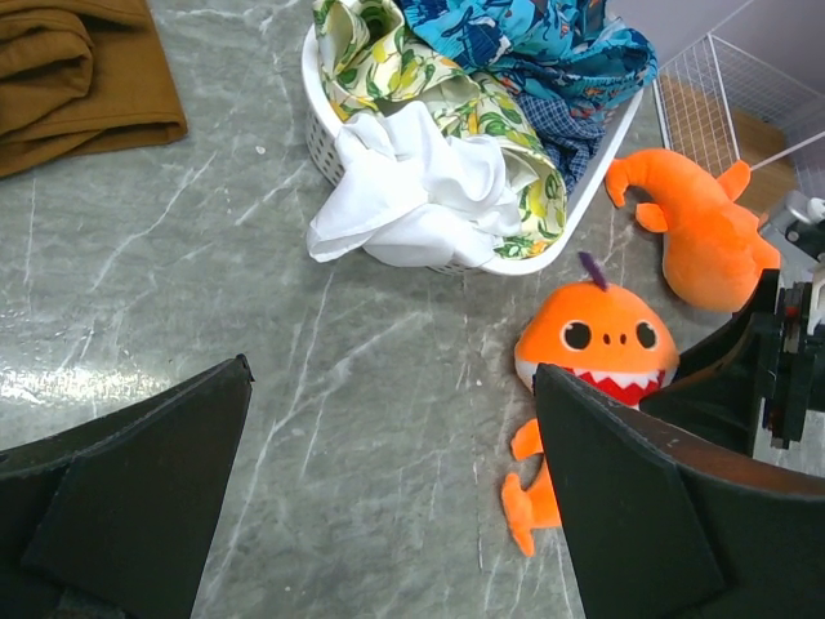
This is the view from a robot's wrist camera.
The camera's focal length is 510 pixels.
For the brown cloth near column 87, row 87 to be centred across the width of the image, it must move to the right.
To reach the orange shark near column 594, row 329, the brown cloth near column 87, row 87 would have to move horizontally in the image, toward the right.
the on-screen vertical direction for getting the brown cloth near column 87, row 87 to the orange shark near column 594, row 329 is down
